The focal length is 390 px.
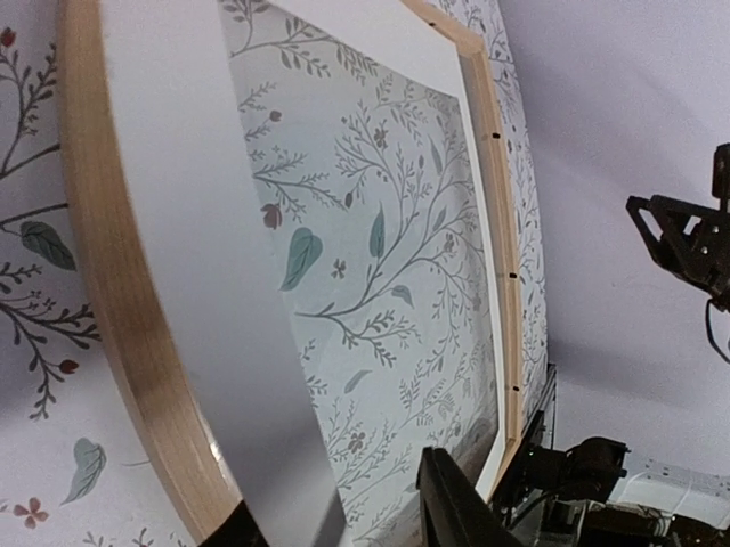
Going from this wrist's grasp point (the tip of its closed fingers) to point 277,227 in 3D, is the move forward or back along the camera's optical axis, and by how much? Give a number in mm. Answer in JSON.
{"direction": "forward", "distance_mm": 77}

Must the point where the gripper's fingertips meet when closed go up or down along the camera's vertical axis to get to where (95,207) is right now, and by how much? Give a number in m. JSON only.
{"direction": "up", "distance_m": 0.068}

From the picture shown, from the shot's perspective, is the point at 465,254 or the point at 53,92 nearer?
the point at 53,92

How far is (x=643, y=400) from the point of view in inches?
21.15

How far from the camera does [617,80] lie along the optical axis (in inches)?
17.00

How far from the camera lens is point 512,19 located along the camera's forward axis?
491 millimetres

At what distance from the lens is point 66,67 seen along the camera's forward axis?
0.077m

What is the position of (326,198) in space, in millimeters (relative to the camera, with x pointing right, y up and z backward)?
(-18, 35, -193)

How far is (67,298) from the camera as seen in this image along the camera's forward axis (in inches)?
3.98

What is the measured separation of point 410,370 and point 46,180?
0.230 meters

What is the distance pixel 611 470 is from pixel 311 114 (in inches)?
20.31

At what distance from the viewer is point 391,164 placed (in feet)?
0.776

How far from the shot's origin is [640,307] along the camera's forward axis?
0.508 m

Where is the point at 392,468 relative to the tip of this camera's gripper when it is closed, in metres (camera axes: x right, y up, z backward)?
(0.021, -0.085, -0.147)

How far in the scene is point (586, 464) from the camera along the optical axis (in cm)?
40.2

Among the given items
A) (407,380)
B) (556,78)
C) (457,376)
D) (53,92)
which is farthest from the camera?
(556,78)

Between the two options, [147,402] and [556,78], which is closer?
[147,402]

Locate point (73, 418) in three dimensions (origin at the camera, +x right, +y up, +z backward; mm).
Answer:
(-97, -51, -99)

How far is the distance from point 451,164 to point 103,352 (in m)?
0.272

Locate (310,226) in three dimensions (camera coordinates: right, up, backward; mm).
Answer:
(-24, 20, -186)

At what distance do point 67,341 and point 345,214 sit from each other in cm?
14.5

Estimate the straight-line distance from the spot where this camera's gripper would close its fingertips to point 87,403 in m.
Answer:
0.094

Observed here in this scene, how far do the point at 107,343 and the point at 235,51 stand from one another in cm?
13.0

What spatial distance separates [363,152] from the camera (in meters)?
0.216

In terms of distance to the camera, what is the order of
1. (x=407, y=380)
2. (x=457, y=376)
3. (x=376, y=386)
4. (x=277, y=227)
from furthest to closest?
(x=457, y=376) → (x=407, y=380) → (x=376, y=386) → (x=277, y=227)

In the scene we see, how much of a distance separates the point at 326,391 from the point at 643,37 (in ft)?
1.979

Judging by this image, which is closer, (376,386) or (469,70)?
(376,386)
